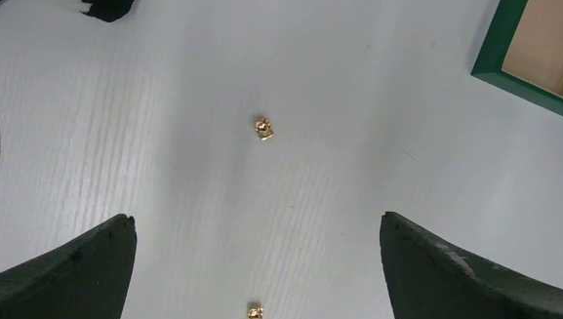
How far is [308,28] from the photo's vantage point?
0.26m

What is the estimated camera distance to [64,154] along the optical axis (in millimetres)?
239

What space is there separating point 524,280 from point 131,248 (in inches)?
4.51

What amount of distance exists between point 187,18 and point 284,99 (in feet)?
0.24

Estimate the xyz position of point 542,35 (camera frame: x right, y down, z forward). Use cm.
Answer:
(17.1, -8.1, 28.5)

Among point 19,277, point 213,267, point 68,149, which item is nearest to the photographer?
point 19,277

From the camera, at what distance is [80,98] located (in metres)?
0.24

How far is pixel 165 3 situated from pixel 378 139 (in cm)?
15.4

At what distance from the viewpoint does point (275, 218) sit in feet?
0.88

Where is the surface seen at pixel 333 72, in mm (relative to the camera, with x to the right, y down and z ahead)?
(31, -54, 264)

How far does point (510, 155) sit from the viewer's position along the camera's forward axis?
0.30m

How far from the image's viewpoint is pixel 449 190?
291mm

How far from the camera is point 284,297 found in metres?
0.28

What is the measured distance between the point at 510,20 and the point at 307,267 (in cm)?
19.9

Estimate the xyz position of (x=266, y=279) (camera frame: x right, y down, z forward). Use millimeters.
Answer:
(-10, 78, 273)

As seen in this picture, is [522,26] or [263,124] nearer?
[263,124]

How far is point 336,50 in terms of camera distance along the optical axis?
10.35 inches

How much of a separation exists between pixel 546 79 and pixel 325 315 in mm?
217

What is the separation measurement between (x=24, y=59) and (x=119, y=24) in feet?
0.18

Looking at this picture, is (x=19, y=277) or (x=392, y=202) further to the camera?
(x=392, y=202)

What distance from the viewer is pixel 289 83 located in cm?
26.0

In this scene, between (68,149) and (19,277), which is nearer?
(19,277)

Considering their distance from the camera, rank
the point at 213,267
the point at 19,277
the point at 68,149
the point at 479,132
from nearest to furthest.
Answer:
the point at 19,277 → the point at 68,149 → the point at 213,267 → the point at 479,132
